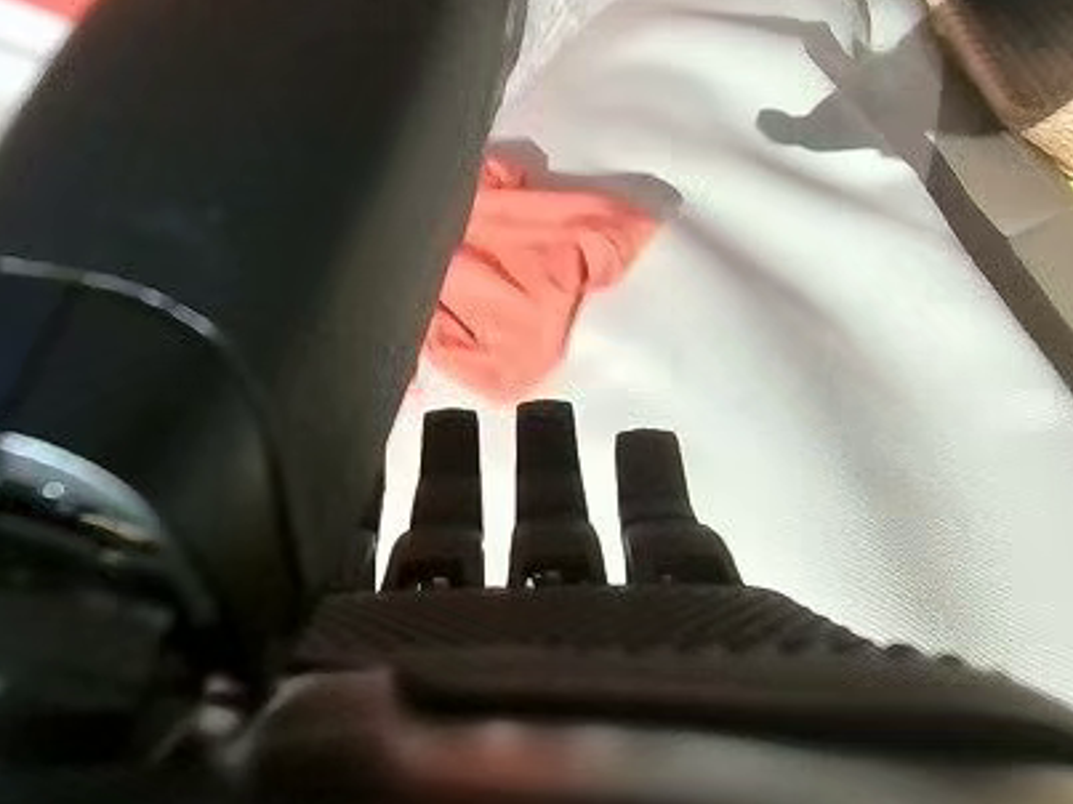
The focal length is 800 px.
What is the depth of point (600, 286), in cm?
46.9
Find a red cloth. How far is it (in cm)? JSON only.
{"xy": [539, 248], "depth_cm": 47.8}
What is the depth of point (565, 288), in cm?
46.8
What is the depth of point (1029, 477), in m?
0.38
